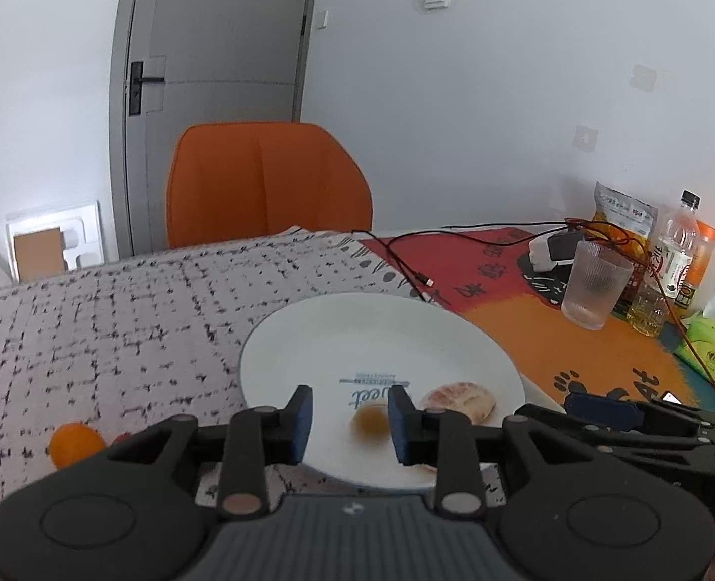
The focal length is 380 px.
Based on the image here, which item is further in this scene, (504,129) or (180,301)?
(504,129)

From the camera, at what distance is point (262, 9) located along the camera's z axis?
129.4 centimetres

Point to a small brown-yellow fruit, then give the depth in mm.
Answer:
(370, 421), 240 mm

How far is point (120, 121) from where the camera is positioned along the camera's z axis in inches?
47.30

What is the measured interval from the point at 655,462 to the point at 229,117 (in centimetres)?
176.0

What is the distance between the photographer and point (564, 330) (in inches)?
16.68

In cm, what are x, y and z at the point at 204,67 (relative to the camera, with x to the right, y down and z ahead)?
(-64.8, -96.6, 130.2)

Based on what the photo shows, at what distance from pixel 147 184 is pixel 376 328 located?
1.504m

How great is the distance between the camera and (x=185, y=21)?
1146 mm

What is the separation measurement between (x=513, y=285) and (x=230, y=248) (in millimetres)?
409

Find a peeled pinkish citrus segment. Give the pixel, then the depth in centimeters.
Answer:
(458, 399), 25.3 centimeters

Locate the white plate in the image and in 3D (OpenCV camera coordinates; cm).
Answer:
[306,341], at (-4.2, 4.2, 30.3)

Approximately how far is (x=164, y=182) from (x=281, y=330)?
4.883ft

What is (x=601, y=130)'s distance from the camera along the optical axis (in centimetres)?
61.9

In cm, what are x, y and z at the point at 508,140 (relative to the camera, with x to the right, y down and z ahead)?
(37.6, -37.6, 82.6)

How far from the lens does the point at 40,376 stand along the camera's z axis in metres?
0.225

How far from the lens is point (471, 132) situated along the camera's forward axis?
36.07 inches

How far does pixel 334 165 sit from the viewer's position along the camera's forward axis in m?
0.835

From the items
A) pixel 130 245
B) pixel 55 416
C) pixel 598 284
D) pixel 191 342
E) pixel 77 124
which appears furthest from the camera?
pixel 130 245

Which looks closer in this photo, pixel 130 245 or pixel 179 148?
pixel 179 148
